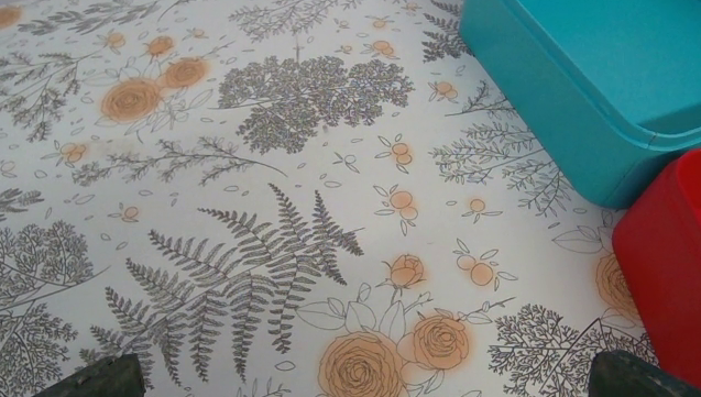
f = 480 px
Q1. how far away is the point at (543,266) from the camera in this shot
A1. 24.7 cm

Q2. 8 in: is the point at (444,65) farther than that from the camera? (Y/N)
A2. Y

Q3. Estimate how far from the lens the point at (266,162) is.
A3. 29.1 cm

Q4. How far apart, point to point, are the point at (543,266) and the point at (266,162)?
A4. 16.8 cm

